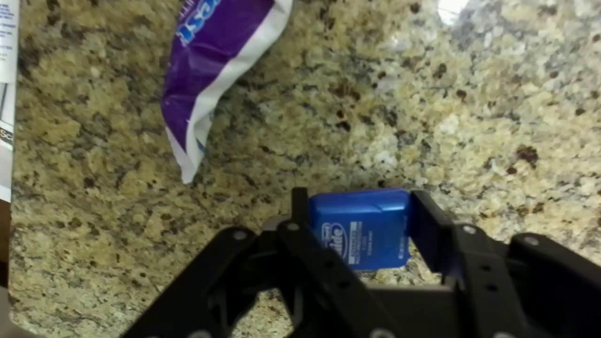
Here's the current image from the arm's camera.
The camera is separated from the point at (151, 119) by 0.192 m.
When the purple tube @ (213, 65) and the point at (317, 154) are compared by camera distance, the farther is the point at (317, 154).
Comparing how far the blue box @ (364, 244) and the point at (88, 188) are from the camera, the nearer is the blue box @ (364, 244).
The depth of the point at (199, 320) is 0.081 m.
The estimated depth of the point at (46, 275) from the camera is 0.253 m.
